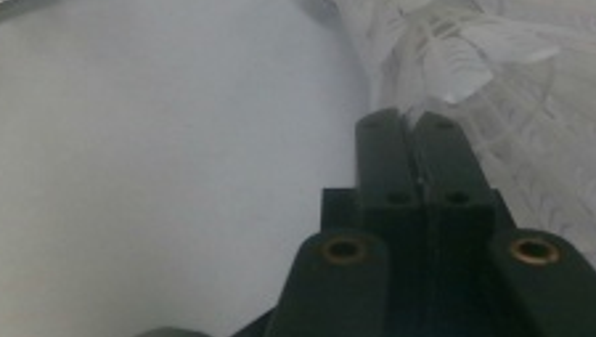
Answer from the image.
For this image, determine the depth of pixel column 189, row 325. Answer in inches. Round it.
6 inches
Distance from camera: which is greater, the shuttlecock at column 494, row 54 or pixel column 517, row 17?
Pixel column 517, row 17
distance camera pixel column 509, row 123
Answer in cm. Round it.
11 centimetres
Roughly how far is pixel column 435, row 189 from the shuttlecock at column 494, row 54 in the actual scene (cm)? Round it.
5 centimetres
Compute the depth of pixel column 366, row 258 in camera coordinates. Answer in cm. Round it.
7 centimetres
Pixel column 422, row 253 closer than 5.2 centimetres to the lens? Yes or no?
No
